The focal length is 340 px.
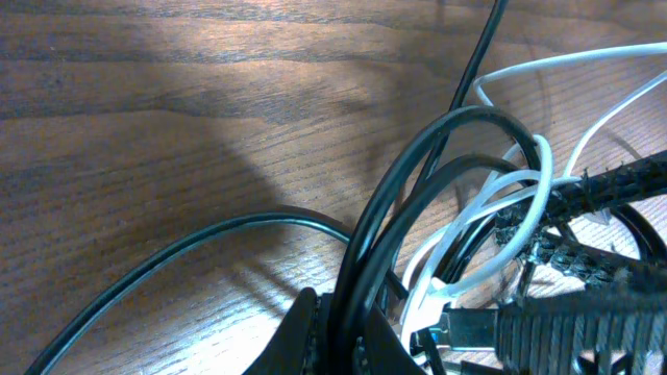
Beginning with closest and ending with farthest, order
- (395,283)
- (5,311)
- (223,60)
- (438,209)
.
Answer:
(5,311), (223,60), (395,283), (438,209)

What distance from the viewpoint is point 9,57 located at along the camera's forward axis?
89 millimetres

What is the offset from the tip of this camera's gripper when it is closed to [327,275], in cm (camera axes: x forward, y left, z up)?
(3.3, 0.2, 0.0)

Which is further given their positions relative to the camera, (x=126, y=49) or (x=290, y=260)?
(x=290, y=260)

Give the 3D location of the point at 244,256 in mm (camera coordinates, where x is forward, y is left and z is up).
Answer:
(115, 31, -23)

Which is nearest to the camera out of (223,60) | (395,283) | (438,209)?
(223,60)

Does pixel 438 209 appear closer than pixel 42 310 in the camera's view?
No

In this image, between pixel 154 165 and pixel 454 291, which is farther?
pixel 454 291

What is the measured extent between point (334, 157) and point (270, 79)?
0.121ft

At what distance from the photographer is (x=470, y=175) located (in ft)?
0.536

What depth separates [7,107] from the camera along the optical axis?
88 mm

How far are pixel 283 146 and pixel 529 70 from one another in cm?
15.0

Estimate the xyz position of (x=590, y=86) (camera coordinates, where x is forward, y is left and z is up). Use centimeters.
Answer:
(21.4, -16.2, 6.5)

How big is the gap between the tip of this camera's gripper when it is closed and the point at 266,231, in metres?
0.038

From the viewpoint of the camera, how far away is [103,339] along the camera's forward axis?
96mm

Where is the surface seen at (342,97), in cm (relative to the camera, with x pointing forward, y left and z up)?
(13.3, -0.2, 3.6)

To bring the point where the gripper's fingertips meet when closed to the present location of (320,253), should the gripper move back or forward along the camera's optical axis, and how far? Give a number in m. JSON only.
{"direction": "forward", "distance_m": 0.032}

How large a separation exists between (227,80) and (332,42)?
0.147ft

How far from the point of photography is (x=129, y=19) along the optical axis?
0.101 m

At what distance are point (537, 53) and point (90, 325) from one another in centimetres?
23.7

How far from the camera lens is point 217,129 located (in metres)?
0.112

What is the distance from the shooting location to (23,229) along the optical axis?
8.9cm

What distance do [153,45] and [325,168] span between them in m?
0.069

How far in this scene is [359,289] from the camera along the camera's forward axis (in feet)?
0.226

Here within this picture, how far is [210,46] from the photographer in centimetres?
11.1

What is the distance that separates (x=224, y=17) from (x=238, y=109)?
32 millimetres

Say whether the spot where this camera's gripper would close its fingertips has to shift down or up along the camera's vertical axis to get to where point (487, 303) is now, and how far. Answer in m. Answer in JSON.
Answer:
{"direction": "down", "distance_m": 0.023}
